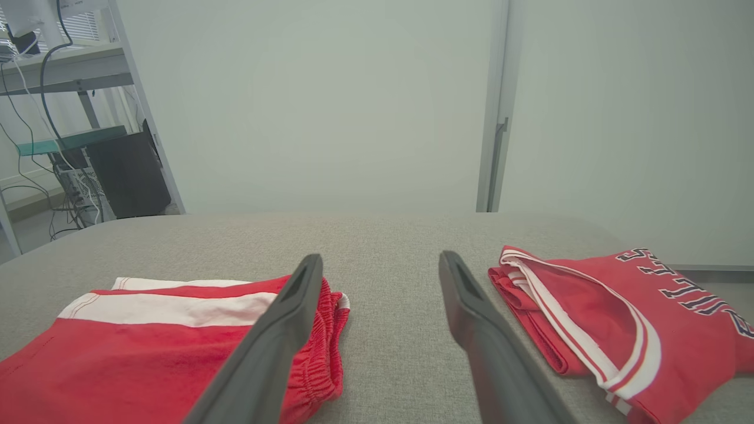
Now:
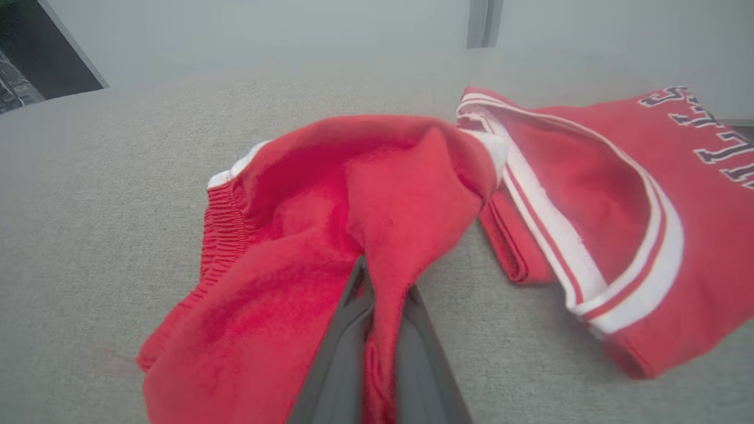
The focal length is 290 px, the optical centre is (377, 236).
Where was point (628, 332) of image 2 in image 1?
[639, 397]
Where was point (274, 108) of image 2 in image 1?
[360, 246]
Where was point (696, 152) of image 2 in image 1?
[660, 291]
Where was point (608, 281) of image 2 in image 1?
[619, 368]
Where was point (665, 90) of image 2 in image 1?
[633, 251]
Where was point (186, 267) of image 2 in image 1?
hidden
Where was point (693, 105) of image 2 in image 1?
[653, 260]
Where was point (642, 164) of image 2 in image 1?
[626, 298]
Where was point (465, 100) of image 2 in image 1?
[505, 253]
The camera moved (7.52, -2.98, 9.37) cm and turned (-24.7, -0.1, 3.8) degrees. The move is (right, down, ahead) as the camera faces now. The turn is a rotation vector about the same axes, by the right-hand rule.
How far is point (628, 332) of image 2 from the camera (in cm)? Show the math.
Match in image 1: (639, 397)
Lens distortion: too large to triangulate
Depth ≈ 11.3 cm
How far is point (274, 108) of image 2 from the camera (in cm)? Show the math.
Match in image 1: (360, 246)
Lens distortion: small
Corrected for the turn = (360, 246) rotated by (24.7, 0.1, -3.8) degrees = (355, 116)
Disparity in x = 355 − 274 = 81 px
Pixels from centre = 355 − 377 = -22 px
Depth = (focal length × move right − pixels from centre × move ahead) ÷ disparity = (290 × 7.52 − (-22) × 9.37) ÷ 81 = (2180.8 − (-206.14)) ÷ 81 = 2386.94 ÷ 81 = 29.5 cm
